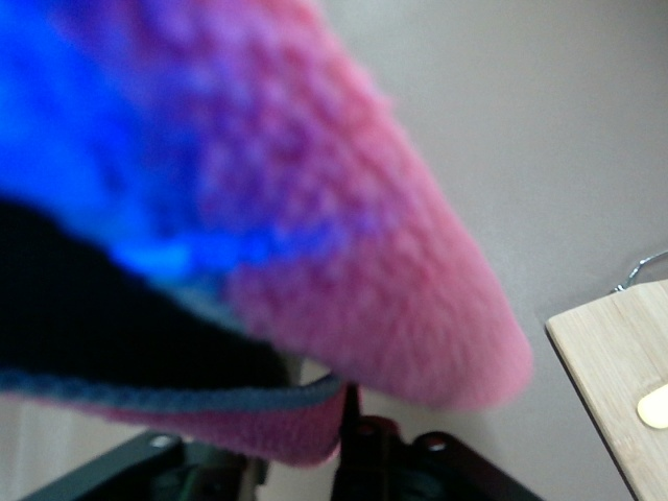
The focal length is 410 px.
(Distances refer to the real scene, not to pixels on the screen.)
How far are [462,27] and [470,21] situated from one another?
0.012 m

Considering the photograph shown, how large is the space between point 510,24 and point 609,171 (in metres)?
0.209

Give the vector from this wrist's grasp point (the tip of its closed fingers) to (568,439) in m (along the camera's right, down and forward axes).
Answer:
(0.195, 0.090, 0.154)

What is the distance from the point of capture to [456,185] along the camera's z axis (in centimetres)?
41.4

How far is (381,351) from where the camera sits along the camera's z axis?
0.103 meters

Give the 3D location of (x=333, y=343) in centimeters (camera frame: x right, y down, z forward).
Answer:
(-0.1, 2.2, 9.6)

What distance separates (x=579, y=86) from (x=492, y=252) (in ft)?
0.647

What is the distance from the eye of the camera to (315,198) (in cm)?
8.9

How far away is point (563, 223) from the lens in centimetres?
37.0

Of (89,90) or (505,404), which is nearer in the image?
(89,90)

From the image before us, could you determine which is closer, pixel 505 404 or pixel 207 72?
pixel 207 72

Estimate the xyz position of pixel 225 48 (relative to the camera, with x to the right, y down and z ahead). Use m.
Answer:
(-0.022, -0.040, 0.078)

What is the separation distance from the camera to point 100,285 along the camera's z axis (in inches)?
2.83

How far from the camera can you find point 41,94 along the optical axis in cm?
6.4

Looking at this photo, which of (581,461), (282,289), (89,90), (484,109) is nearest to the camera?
(89,90)

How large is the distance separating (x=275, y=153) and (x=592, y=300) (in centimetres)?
35.3

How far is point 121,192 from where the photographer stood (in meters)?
0.071

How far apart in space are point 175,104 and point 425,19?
516 mm

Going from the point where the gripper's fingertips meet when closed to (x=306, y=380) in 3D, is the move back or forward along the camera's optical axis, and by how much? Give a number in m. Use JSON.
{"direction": "back", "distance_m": 0.058}

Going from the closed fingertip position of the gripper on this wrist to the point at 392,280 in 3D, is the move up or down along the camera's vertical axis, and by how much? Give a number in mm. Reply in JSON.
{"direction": "up", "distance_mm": 53}

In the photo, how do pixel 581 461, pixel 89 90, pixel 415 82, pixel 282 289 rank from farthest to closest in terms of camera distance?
pixel 415 82 > pixel 581 461 > pixel 282 289 > pixel 89 90

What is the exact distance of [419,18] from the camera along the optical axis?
50.0 centimetres

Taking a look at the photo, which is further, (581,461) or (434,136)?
(434,136)

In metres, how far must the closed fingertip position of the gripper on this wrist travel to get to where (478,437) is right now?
0.238

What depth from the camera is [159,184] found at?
2.91 inches

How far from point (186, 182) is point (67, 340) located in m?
0.035

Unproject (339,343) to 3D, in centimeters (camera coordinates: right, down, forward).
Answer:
(0.1, 2.2, 9.7)
